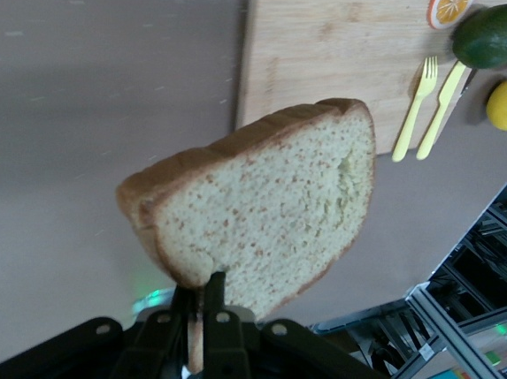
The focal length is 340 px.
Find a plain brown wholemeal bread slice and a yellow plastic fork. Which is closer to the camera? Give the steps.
Plain brown wholemeal bread slice: at (264, 206), depth: about 15.1 cm
Yellow plastic fork: at (427, 83), depth: about 42.3 cm
Comparison: 15.1 < 42.3
Closer: plain brown wholemeal bread slice
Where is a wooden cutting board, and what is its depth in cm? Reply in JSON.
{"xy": [339, 29], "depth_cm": 34.9}
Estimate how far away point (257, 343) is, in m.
0.110
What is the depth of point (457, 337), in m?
0.824
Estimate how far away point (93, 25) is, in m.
0.285
